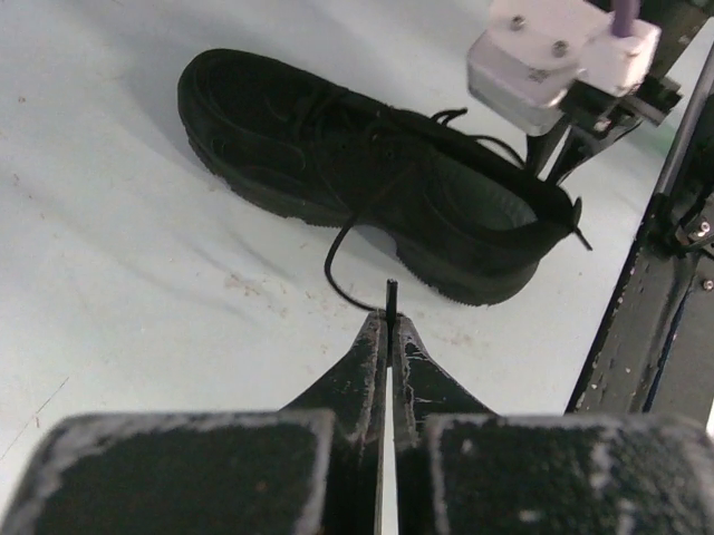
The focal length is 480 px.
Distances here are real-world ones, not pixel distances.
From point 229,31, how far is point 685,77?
19.14 inches

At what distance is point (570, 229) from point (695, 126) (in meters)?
0.331

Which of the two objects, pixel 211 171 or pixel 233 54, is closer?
pixel 233 54

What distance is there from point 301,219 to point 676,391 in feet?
1.144

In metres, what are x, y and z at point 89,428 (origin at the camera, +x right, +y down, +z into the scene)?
(-0.019, 0.011, 0.035)

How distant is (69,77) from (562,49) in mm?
340

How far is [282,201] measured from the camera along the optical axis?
0.337 metres

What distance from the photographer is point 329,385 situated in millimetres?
91

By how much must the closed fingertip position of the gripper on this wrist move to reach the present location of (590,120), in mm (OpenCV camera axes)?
(78, -74, 25)

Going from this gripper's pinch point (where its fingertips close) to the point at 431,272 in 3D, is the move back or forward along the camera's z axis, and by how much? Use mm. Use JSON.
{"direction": "forward", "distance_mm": 164}

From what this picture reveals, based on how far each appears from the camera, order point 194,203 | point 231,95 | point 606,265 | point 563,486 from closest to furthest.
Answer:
1. point 563,486
2. point 231,95
3. point 194,203
4. point 606,265

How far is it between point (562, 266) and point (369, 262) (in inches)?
6.84

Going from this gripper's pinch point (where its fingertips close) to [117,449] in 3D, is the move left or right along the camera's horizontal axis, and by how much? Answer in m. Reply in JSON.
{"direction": "left", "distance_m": 0.027}

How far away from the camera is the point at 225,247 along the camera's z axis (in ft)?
1.139

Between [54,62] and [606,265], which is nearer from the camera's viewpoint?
[54,62]

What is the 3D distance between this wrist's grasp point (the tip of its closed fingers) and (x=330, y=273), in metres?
0.212

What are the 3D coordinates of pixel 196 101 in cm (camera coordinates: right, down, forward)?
(-10.4, -10.9, 32.4)

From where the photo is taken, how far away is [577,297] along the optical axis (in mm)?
399

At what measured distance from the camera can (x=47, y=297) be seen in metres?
0.315

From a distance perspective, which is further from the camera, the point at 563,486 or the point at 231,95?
the point at 231,95

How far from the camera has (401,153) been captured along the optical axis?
0.911ft

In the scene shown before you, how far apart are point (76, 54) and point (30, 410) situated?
0.812 feet

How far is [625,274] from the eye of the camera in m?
0.417

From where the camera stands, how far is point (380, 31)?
0.428m

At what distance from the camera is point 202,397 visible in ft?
1.043

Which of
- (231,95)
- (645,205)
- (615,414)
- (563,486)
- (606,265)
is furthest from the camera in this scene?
(645,205)

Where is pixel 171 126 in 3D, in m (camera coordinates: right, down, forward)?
(-0.135, -0.103, 0.363)
